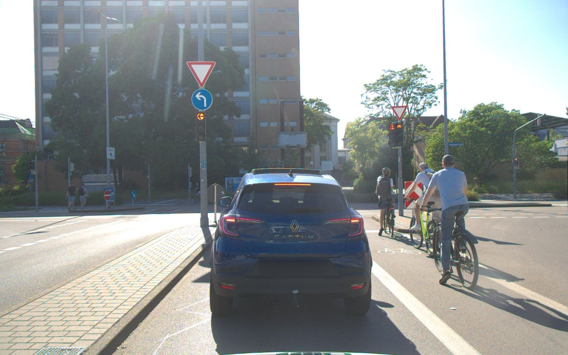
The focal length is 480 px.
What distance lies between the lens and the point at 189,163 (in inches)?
2065

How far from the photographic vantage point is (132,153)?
50863 mm

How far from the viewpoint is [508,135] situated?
4133 cm

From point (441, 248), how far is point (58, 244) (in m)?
8.84

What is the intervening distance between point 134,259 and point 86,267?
833 mm

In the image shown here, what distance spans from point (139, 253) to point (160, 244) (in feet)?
4.04

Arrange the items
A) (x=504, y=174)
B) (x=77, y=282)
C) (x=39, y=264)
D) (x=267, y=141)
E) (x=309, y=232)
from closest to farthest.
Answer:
(x=309, y=232), (x=77, y=282), (x=39, y=264), (x=504, y=174), (x=267, y=141)

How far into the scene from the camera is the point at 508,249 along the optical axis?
1019 cm

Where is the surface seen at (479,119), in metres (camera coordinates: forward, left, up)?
(44.05, -17.62, 4.80)

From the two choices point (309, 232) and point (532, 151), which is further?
point (532, 151)

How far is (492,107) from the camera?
149 ft

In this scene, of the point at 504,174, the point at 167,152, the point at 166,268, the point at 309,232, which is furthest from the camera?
the point at 504,174

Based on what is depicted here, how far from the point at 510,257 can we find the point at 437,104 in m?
63.3

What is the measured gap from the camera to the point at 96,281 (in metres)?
6.41

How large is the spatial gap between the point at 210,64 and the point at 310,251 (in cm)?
1004

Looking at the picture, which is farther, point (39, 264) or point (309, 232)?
point (39, 264)

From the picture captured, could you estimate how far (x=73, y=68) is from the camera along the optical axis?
49803 millimetres

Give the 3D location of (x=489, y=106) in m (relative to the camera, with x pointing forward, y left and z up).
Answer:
(45.03, -18.96, 6.13)

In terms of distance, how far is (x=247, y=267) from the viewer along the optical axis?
4.79 m

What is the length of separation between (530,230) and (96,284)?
1172cm

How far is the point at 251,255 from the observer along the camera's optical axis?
481 centimetres

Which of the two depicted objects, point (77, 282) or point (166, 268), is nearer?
point (77, 282)

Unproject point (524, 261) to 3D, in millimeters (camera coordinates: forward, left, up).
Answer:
(8693, -4289, -1513)
